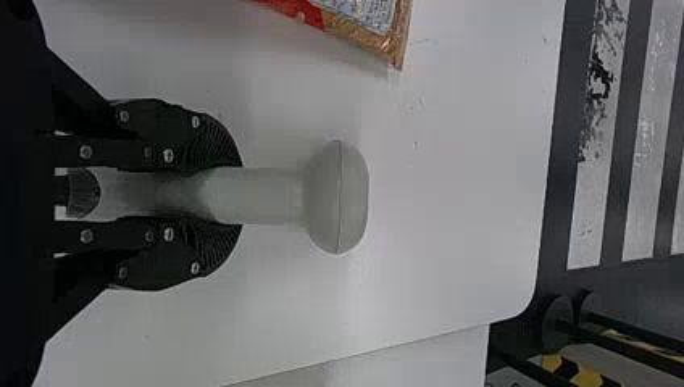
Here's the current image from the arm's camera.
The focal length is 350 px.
> How much distance separates the camera from the spot at 515,118? No need to be exact.
around 376 millimeters
> Guess how far the spot at 657,133 is from the lens. No need to be exact.
around 2505 millimeters
> Which of the spot at 536,74 and the spot at 333,257 is at the front, depth-wise?
the spot at 333,257
> Would you say the spot at 602,104 sits under 1000 millimeters away from the camera? True or false?
false
> how far is it the spot at 515,118 to the spot at 536,74
No need to be exact.
around 63 millimeters
> Distance between the spot at 333,257 and the spot at 294,99 please
No need to be exact.
around 119 millimeters
